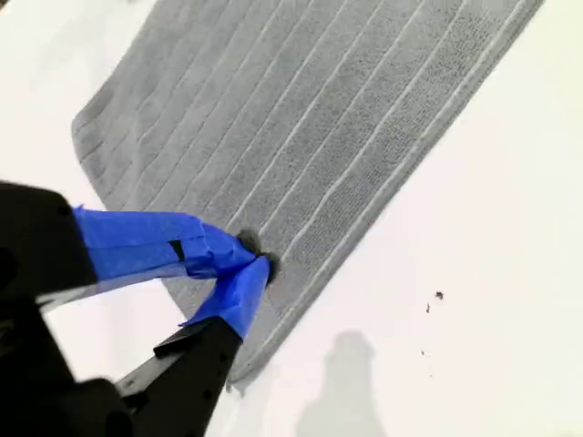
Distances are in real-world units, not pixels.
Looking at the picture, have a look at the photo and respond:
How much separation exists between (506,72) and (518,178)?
0.052 m

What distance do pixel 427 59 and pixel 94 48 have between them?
26.3 centimetres

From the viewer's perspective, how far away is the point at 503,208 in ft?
0.633

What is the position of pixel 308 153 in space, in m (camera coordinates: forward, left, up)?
(0.235, -0.008, 0.037)

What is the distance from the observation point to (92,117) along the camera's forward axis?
0.325m

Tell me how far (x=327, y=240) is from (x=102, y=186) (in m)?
0.185

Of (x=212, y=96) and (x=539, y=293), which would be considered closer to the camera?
(x=539, y=293)

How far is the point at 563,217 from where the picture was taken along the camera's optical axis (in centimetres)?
18.0

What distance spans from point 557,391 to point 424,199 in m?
0.101

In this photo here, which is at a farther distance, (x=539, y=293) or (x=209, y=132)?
(x=209, y=132)

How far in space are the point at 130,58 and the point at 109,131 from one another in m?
0.058

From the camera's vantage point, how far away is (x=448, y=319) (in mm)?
197

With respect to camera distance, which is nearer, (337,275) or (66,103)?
(337,275)

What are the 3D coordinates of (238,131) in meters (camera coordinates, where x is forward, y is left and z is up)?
(0.257, 0.035, 0.054)

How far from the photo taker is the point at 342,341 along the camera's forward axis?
21.9cm

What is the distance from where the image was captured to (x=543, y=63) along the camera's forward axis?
0.621 feet

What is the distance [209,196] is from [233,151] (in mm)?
32

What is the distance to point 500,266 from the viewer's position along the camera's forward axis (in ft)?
0.622

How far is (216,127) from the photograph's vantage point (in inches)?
10.43

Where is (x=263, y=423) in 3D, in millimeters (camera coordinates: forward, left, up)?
(234, 17, -117)

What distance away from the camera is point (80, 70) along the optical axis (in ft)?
1.099
